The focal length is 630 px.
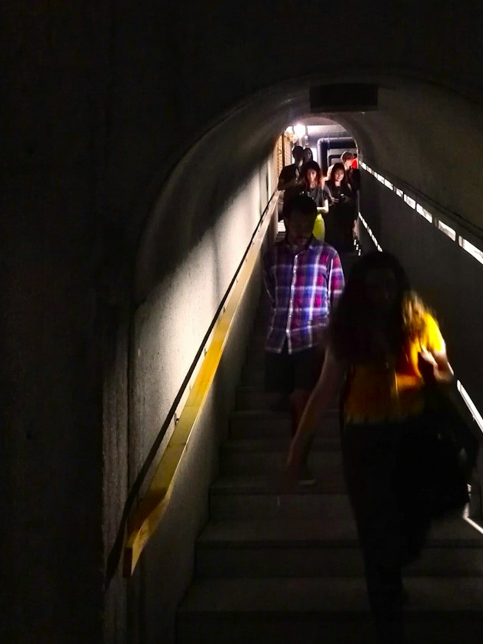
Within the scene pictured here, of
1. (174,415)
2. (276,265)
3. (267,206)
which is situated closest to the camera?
(174,415)

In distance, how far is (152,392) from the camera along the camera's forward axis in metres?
2.77

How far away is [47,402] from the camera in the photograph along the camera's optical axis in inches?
93.3

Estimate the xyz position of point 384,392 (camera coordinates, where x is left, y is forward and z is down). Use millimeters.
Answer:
(-579, 2492, 282)

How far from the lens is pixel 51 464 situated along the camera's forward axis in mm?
2351

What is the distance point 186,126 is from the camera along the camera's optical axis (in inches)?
93.7

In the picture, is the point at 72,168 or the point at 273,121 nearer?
the point at 72,168

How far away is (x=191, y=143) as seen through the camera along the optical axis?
2.43 metres

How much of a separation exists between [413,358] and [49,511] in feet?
4.98

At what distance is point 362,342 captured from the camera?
100 inches

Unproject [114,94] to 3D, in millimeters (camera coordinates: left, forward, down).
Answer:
(475, 2413, -857)

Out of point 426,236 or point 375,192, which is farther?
point 375,192

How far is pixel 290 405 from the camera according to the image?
394 centimetres

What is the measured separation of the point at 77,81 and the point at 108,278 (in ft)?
2.49

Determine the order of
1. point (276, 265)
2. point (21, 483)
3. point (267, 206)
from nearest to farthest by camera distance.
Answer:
point (21, 483) → point (276, 265) → point (267, 206)

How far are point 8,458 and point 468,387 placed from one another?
2.94 meters

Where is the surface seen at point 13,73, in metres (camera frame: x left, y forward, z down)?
(0.86, 2.46, -0.94)

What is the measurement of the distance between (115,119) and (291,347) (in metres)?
1.82

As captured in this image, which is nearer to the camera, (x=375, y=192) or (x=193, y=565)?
(x=193, y=565)

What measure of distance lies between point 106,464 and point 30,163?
1157mm

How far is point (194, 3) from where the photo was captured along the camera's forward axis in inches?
94.3

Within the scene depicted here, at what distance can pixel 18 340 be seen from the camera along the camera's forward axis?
94.0 inches

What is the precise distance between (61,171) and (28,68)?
42 centimetres
